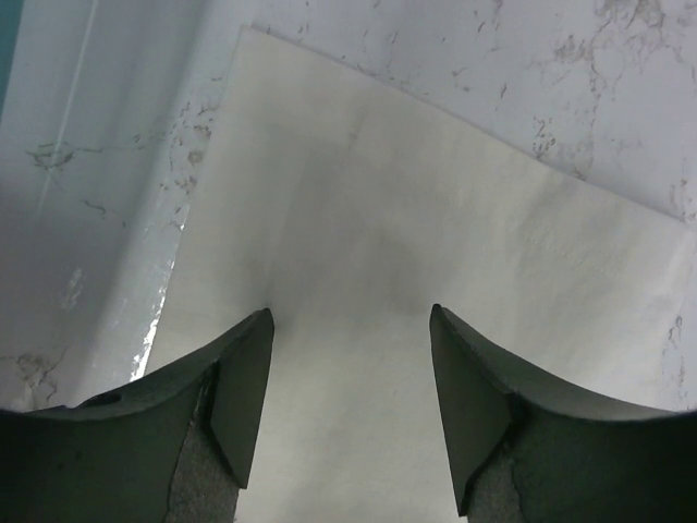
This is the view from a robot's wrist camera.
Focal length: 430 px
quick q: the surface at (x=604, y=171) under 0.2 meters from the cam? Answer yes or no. Yes
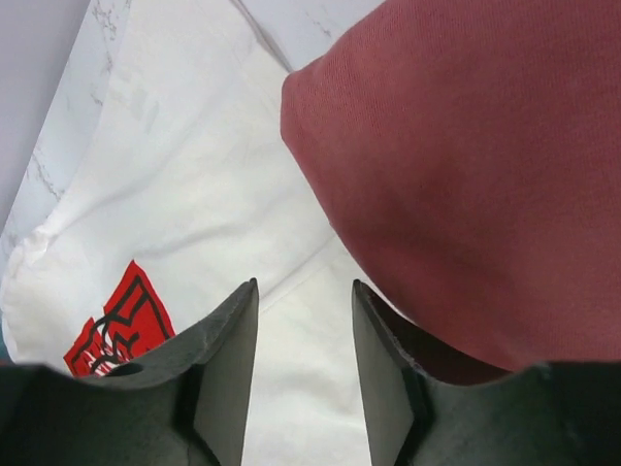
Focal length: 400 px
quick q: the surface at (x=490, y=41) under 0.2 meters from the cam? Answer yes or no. Yes
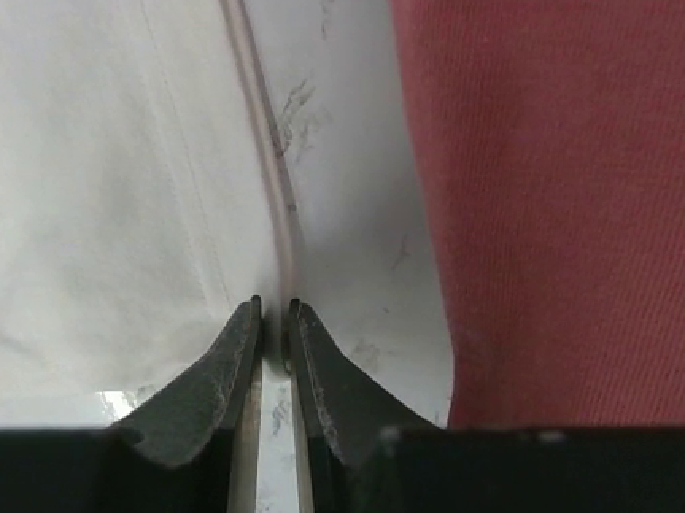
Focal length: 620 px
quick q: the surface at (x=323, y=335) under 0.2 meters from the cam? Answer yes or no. Yes
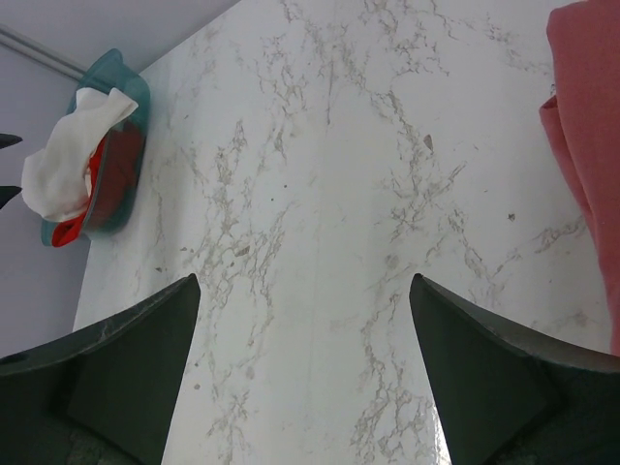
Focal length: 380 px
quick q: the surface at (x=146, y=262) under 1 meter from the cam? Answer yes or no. Yes
